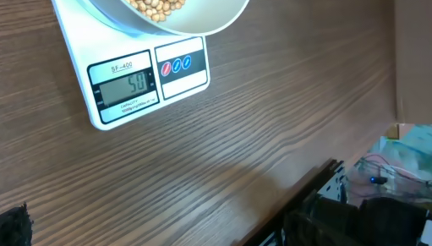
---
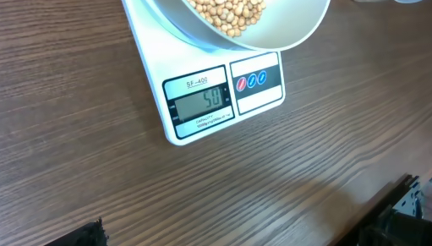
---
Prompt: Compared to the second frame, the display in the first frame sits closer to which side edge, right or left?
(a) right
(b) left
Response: b

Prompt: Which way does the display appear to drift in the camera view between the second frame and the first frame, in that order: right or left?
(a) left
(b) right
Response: a

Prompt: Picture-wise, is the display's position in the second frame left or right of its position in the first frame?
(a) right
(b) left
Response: a

